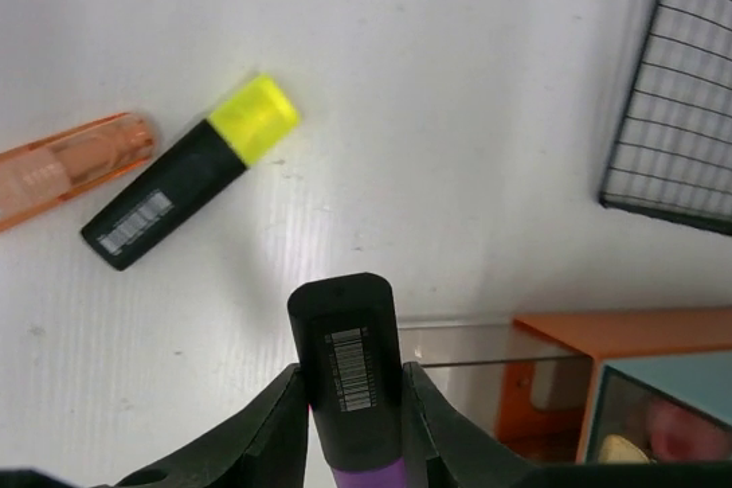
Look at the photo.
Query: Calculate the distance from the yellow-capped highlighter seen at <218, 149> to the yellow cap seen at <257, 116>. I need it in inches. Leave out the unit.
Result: 0.9
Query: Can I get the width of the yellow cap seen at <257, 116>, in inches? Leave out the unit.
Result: 1.2
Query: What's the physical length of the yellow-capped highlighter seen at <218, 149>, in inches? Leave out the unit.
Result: 4.1
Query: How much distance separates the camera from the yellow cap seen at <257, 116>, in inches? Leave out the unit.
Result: 8.9
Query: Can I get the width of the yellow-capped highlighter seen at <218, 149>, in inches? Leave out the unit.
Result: 1.0
